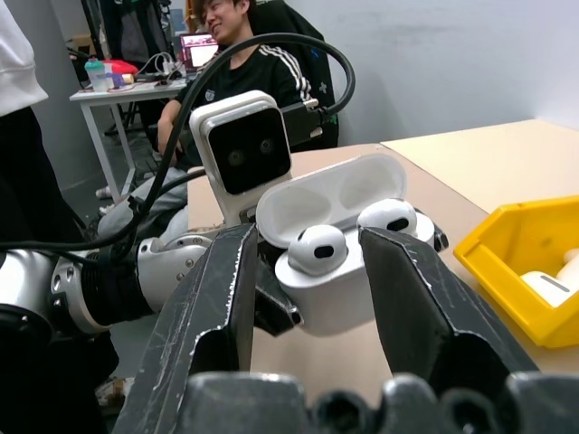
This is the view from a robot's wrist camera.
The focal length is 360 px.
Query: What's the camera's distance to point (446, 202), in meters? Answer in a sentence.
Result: The distance between the lens and point (446, 202) is 0.503 meters.
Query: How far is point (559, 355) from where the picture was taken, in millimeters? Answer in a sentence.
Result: The camera sees point (559, 355) at a depth of 266 millimeters.
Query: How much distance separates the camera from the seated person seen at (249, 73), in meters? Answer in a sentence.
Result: The range from the camera to the seated person seen at (249, 73) is 1.089 meters.
